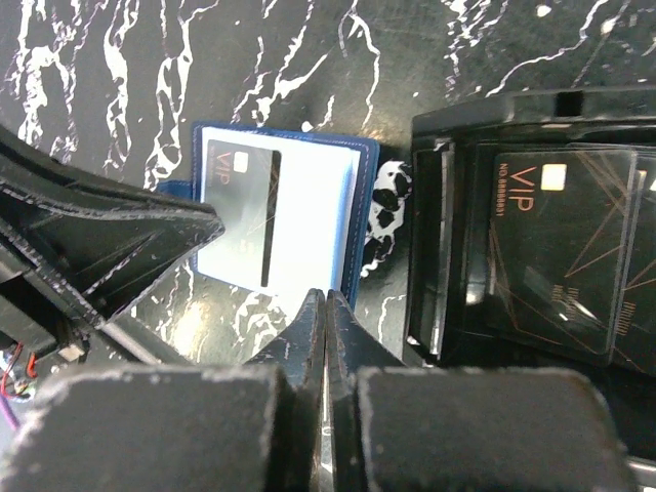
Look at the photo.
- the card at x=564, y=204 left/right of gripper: right
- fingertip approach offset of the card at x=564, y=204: 0.04m
